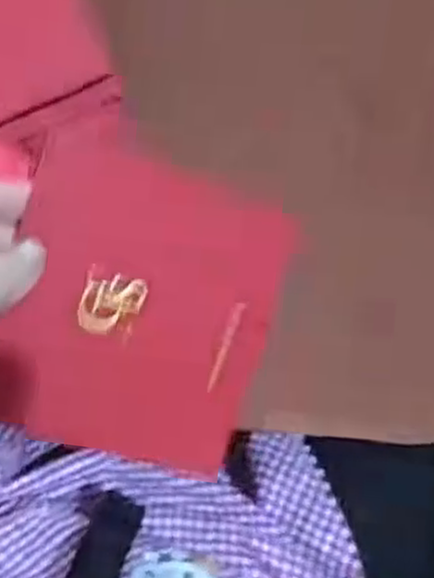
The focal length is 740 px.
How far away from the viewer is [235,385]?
1.239 ft

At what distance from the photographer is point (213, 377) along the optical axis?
0.371 metres

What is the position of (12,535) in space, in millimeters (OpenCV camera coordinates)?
(-108, 131, 377)

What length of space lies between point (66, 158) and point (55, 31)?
6.7cm

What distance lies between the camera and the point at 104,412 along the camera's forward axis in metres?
0.355

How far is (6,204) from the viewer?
0.312 metres

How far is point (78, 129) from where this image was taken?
0.379 m

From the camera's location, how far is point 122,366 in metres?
0.357

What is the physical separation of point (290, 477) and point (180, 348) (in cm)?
13.0

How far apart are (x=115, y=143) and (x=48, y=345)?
0.381ft

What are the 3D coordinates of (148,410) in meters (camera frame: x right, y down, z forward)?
(-0.035, 0.060, 0.363)

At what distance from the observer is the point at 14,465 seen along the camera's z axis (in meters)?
0.406

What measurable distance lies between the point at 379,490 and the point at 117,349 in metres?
0.214

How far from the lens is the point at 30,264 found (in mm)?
306

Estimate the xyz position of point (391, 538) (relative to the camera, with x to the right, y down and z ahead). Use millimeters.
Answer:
(108, 158, 479)

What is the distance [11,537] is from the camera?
0.376 metres

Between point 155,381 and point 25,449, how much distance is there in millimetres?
103
